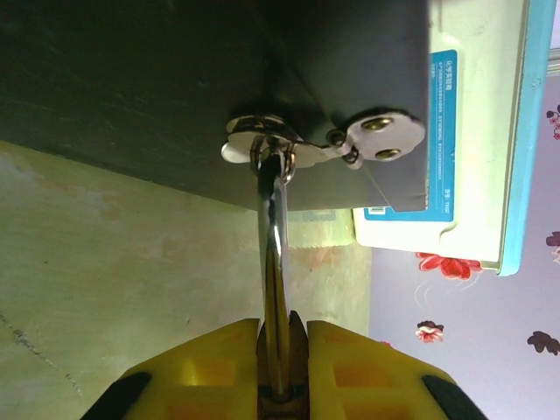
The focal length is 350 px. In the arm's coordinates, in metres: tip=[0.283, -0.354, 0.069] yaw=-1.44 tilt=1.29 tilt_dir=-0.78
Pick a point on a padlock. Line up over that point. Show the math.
Padlock: pixel (275, 262)
Going straight down, the gripper lands at: (134, 304)
Gap right in the image ≈ -0.024 m, after correcting for the viewing angle (in raw pixels, the point is right of the landing spot)
Gap up in the image ≈ 0.016 m
Image right, in the arm's axes = (cos(yaw), sin(yaw)) = (cos(-1.44), sin(-1.44)) = (0.130, -0.991)
Image up, in the arm's axes = (-sin(yaw), cos(yaw)) = (0.991, 0.130)
Move = gap right × image right + gap up × image up = -0.024 × (0.130, -0.991) + 0.016 × (0.991, 0.130) = (0.013, 0.026) m
Target = tip + move = (0.283, -0.354) + (0.013, 0.026) = (0.296, -0.328) m
Distance to move = √(0.013² + 0.026²) = 0.029 m
Lined up before the move (within 0.02 m)? 0.029 ≥ 0.02, so no
